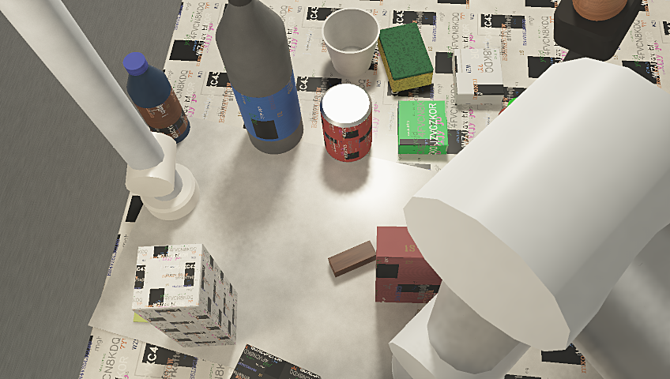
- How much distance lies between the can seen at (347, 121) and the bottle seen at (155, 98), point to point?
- Approximately 27.4 cm
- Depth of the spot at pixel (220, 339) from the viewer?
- Approximately 78.2 cm
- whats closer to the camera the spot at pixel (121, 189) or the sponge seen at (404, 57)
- The sponge seen at (404, 57)
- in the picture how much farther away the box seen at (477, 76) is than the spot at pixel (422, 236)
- Approximately 61.5 cm
